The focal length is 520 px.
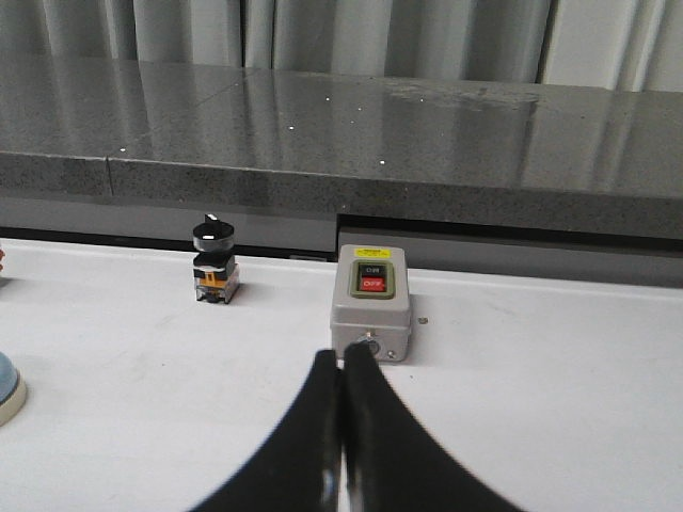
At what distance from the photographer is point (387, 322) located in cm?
38.0

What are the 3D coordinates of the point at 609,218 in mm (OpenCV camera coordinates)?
(248, -23, 483)

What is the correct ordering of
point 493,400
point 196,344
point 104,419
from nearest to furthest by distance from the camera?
1. point 104,419
2. point 493,400
3. point 196,344

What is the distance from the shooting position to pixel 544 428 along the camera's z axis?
34.8 centimetres

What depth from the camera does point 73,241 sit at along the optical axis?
0.559 meters

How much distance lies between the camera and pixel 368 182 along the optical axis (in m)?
0.490

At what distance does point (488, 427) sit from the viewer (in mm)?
347

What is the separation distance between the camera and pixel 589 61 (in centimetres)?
101.2

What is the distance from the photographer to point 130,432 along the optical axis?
330mm

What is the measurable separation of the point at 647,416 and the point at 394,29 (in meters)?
0.883

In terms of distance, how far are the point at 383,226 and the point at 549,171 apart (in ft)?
0.577

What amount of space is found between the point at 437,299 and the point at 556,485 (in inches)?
7.90

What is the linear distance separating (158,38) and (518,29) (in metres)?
0.716

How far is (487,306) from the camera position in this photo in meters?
0.477

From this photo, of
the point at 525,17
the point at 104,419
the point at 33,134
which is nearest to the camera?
the point at 104,419

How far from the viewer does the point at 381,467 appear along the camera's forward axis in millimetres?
70

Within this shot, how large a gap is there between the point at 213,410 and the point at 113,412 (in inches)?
2.50

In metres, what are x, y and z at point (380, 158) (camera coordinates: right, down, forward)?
(0.044, -0.089, 0.547)

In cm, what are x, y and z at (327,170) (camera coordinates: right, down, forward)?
(-1.1, -7.1, 50.6)

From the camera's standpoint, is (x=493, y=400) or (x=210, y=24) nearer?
(x=493, y=400)

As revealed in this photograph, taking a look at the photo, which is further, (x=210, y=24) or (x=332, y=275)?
(x=210, y=24)

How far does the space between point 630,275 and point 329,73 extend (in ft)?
2.588

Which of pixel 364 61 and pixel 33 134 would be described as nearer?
pixel 33 134
